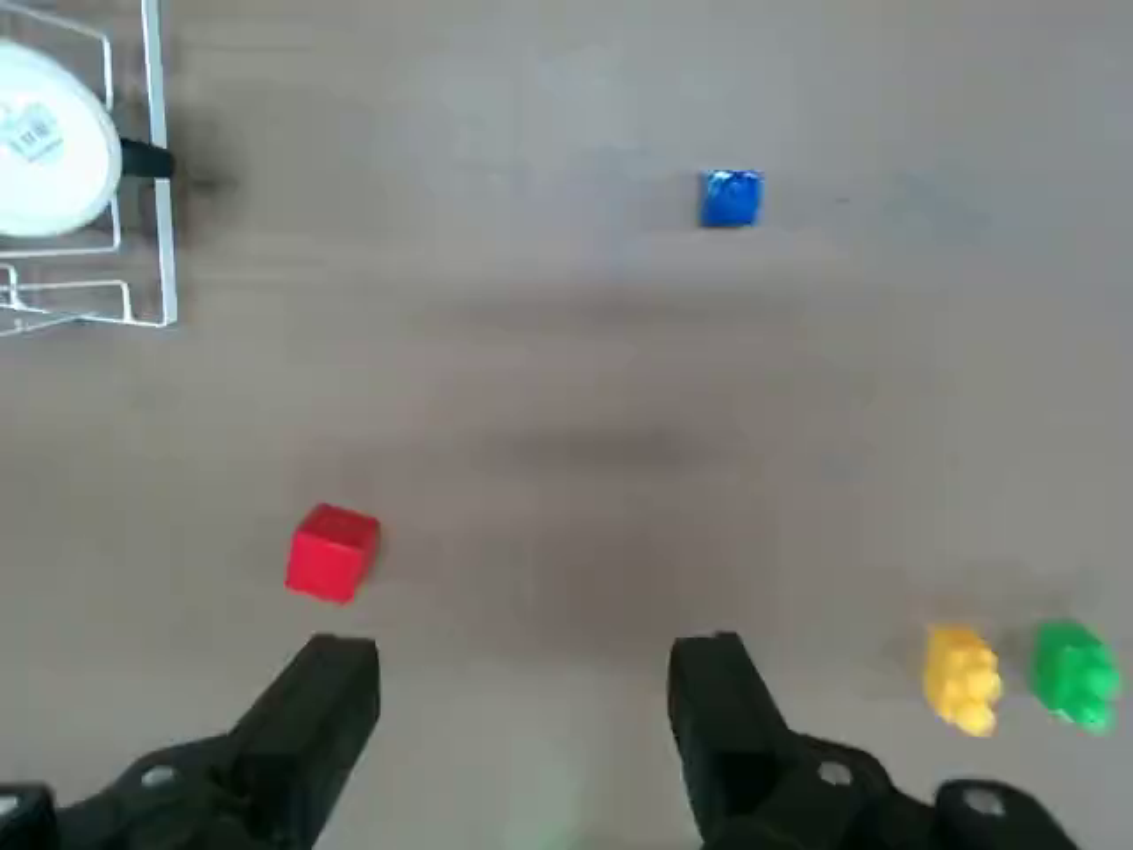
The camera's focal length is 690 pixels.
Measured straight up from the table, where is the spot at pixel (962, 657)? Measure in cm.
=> approx. 3.7 centimetres
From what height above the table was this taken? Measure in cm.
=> approx. 47.8 centimetres
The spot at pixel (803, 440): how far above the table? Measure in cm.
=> approx. 0.0 centimetres
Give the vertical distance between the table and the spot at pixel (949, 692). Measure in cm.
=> approx. 4.0 centimetres
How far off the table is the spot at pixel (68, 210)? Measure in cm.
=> approx. 12.1 centimetres
